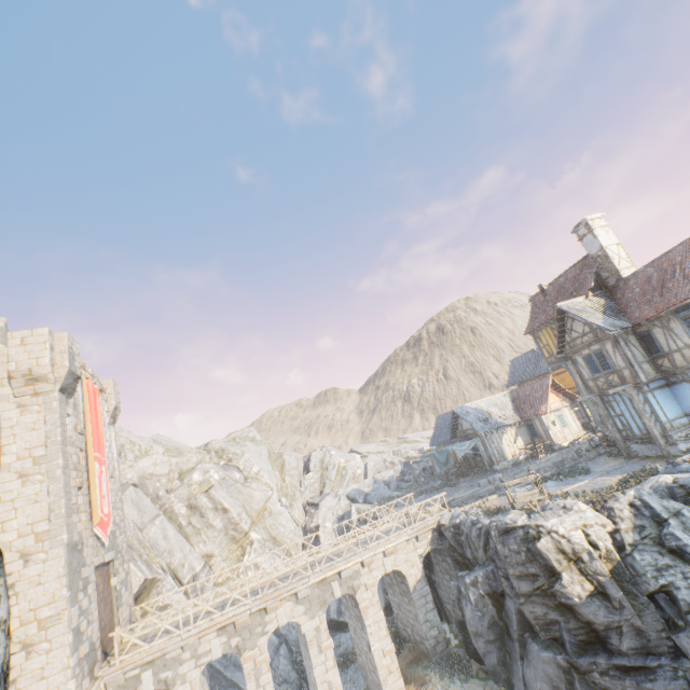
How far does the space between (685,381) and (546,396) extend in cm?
1394

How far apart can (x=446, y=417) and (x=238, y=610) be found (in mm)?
29462

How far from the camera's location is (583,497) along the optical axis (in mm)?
15695

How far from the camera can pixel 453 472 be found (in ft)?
121

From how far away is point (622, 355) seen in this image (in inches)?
769

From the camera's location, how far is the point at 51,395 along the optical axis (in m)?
15.6

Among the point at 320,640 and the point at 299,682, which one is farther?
the point at 299,682

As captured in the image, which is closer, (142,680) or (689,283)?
(142,680)

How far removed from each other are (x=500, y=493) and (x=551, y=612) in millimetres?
8491

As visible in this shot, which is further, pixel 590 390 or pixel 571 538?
pixel 590 390

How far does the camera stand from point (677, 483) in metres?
13.8

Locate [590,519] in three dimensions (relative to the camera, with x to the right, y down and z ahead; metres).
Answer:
(9.74, 6.92, 13.70)

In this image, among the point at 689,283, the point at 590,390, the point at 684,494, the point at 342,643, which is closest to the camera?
the point at 684,494

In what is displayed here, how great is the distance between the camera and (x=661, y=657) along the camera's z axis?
454 inches

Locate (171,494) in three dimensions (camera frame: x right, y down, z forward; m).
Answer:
(-15.80, 13.63, 31.50)

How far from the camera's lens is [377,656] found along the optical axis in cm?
1750

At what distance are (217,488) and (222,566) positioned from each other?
6.57 meters

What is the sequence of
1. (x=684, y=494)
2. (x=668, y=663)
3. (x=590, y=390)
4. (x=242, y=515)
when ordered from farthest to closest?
(x=242, y=515) → (x=590, y=390) → (x=684, y=494) → (x=668, y=663)

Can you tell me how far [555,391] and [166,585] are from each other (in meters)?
36.3

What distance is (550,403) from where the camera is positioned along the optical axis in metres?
32.7

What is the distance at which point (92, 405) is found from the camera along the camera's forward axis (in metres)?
19.0

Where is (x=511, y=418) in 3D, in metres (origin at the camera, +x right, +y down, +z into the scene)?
(16.28, 7.22, 33.72)

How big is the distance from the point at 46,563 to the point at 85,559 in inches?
82.6
